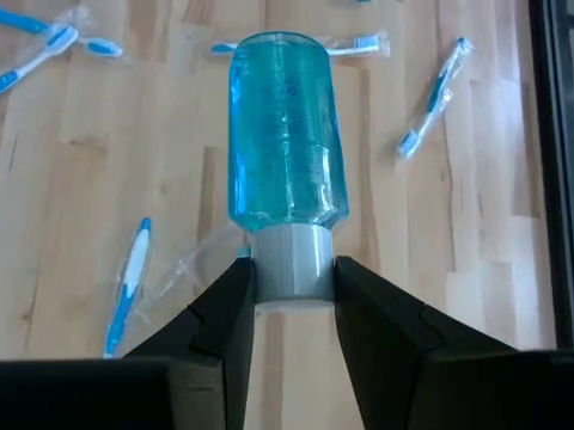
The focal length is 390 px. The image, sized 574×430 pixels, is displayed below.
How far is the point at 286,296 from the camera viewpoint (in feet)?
0.322

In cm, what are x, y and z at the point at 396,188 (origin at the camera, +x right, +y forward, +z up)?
(11.7, 42.7, 2.9)

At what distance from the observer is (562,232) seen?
0.461m

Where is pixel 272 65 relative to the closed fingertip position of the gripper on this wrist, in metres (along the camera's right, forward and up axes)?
(-0.008, 0.010, 0.064)

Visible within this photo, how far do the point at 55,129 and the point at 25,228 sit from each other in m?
0.093

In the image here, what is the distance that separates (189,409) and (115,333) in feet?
1.073

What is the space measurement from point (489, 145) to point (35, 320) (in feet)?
1.658

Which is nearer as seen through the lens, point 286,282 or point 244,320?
point 244,320

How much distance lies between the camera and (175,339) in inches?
2.43

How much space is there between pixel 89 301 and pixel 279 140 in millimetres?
289

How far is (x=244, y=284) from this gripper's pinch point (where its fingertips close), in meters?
0.027

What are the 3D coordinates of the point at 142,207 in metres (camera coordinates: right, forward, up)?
(-0.132, 0.351, 0.007)

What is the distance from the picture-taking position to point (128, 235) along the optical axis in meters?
0.343

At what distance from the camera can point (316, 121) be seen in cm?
11.7

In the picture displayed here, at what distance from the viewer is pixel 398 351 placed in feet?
0.222

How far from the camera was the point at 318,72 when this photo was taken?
12.4 cm

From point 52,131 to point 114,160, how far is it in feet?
0.196

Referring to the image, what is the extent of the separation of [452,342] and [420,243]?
379 millimetres

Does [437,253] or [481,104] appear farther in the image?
[481,104]

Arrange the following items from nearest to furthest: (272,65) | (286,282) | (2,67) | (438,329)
(438,329) < (286,282) < (272,65) < (2,67)

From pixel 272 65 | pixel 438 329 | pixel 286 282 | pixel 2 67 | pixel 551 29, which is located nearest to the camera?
pixel 438 329

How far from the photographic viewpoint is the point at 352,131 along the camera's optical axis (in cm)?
42.3

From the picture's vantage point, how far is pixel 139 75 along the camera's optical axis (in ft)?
1.208

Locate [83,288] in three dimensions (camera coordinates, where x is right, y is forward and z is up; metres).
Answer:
(-0.176, 0.326, -0.064)

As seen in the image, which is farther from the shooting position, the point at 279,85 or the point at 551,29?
the point at 551,29

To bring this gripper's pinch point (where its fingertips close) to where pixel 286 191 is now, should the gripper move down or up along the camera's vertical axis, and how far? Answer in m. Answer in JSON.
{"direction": "up", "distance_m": 0.024}

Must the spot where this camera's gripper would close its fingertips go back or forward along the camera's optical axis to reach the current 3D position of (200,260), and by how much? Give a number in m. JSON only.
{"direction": "forward", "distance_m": 0.248}
